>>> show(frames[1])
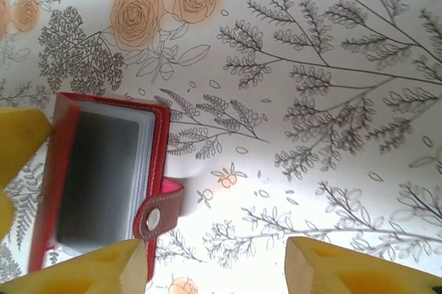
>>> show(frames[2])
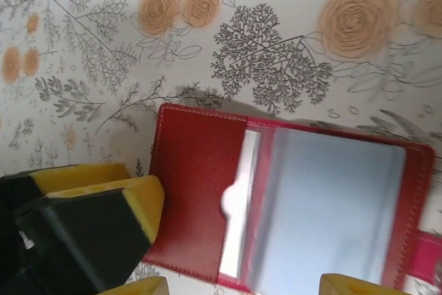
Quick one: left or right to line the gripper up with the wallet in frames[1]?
left

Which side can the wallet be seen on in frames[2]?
right

